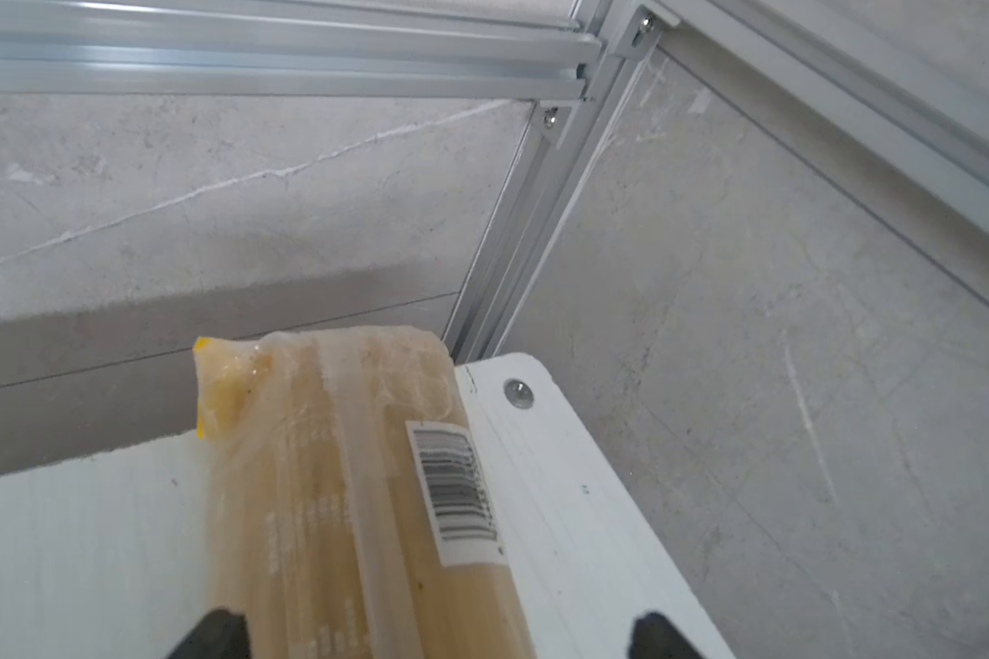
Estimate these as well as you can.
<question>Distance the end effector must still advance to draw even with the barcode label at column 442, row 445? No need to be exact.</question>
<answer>approx. 7 cm</answer>
